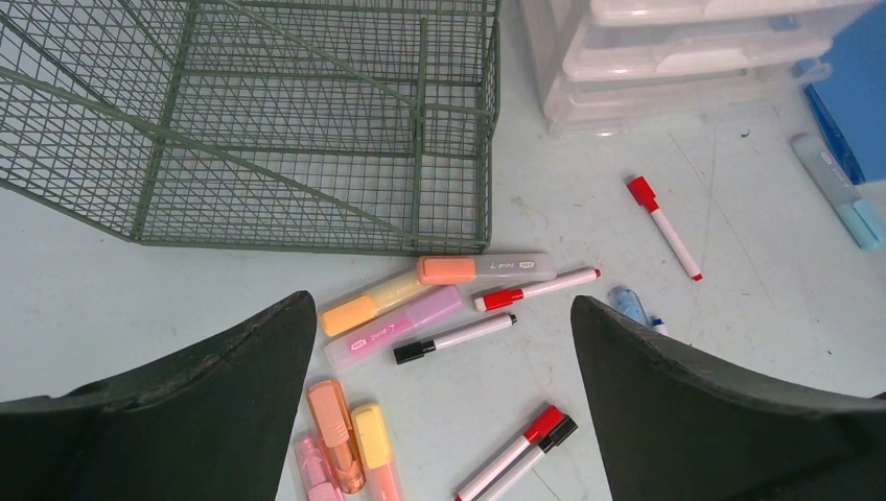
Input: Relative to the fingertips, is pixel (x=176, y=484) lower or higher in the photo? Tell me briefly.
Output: Pixel (x=176, y=484) is lower in the photo.
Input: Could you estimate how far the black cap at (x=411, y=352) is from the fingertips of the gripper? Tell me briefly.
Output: Measured at the fingertips, my distance to the black cap at (x=411, y=352) is 22 centimeters.
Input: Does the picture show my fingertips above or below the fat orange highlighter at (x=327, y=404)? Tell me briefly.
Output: The fingertips appear above the fat orange highlighter at (x=327, y=404) in the picture.
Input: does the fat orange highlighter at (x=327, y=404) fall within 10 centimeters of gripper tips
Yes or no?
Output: No.
